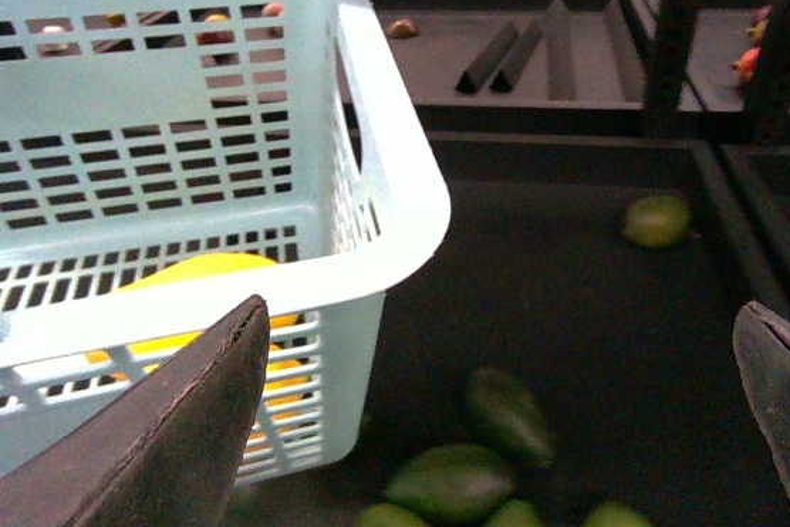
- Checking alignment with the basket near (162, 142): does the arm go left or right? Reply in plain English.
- Left!
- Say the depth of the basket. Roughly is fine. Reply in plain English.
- Roughly 15 inches from the viewpoint.
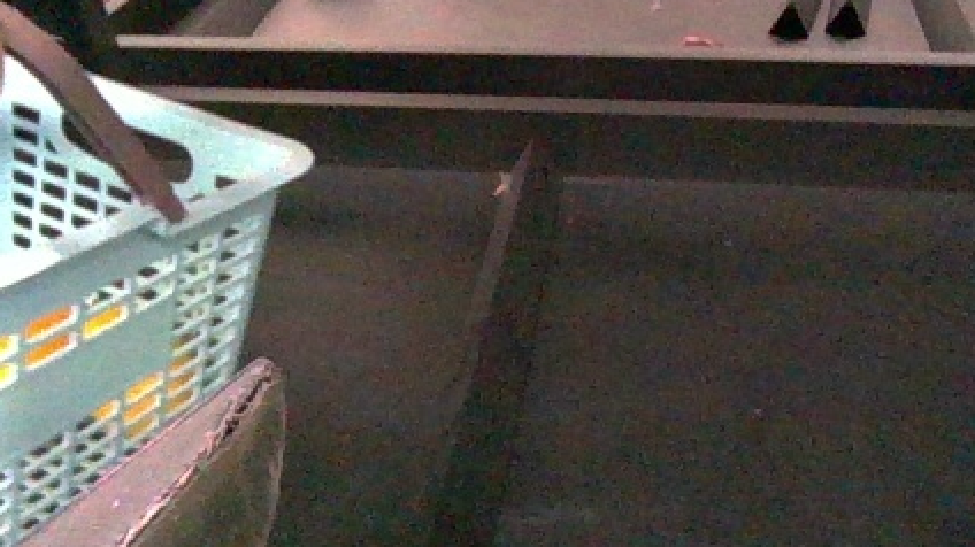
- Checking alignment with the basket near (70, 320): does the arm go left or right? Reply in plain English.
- Left!
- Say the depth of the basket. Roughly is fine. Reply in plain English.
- Roughly 15 inches from the viewpoint.
